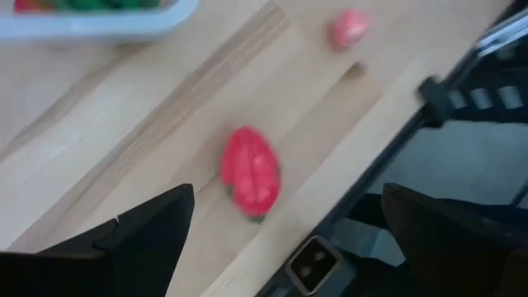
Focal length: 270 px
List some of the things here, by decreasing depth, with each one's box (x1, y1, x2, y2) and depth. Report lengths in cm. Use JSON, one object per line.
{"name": "small pink toy", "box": [330, 8, 370, 49], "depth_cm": 22.0}
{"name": "red toy strawberry", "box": [220, 126, 281, 220], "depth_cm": 19.2}
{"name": "white plastic tray", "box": [0, 0, 200, 41], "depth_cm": 12.2}

